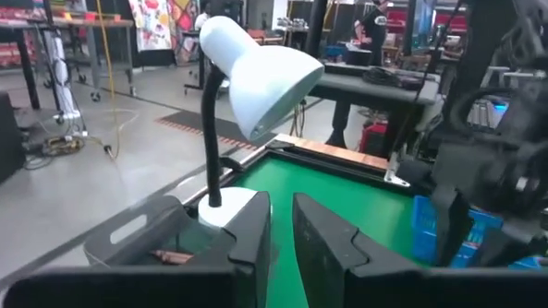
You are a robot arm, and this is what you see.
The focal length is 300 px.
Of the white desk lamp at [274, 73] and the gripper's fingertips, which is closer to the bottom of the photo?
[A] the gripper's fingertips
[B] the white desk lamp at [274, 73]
A
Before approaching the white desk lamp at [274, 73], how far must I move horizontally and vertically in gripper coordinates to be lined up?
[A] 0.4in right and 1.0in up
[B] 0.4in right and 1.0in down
A
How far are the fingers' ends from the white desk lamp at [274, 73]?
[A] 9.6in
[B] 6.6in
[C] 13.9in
A
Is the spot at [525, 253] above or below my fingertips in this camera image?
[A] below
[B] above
A
